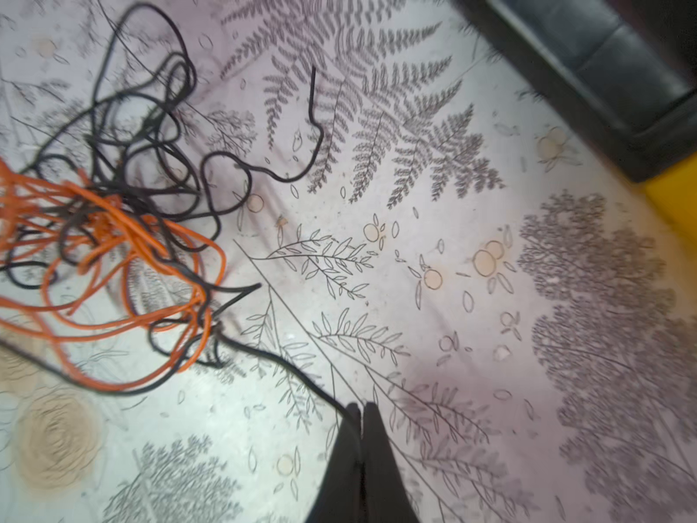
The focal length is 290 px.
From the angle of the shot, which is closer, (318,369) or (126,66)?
(318,369)

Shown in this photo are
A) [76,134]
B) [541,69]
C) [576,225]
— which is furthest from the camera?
[76,134]

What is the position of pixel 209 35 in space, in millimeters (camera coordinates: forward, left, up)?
(149, 70, 107)

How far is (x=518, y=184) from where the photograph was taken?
0.131 m

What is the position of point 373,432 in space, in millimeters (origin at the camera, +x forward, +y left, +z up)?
(79, -7, -43)

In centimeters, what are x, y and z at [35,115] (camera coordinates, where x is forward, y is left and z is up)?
(15.1, 15.5, 6.8)

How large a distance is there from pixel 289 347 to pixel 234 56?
13.6 centimetres

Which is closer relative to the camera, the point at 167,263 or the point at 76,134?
the point at 167,263

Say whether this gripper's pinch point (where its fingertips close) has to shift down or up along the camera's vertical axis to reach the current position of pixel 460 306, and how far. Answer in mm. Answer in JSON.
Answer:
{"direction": "up", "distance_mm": 30}

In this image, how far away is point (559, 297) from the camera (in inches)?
4.93

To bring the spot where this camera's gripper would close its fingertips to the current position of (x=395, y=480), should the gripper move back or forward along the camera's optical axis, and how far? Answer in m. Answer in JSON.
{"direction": "back", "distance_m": 0.030}

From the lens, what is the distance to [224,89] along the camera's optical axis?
146mm

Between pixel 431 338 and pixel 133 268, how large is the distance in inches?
5.46

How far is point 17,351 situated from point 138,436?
0.067 metres

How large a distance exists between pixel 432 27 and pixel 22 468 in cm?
26.4

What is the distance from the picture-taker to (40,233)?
13.9cm

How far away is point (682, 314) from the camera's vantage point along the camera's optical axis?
0.397 feet

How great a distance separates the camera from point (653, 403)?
119 millimetres

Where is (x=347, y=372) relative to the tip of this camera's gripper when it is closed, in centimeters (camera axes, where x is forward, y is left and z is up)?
(3.3, 0.4, 0.3)

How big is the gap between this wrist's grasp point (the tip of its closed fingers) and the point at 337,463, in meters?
0.026

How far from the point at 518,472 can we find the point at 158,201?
0.637 ft

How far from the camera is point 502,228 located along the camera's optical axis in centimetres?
13.0

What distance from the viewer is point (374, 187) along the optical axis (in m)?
0.136

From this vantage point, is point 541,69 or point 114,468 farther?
point 114,468

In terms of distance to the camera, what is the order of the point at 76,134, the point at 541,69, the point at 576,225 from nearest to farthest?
1. the point at 541,69
2. the point at 576,225
3. the point at 76,134

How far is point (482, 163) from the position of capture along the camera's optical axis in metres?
0.133

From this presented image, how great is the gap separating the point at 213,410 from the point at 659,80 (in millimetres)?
201
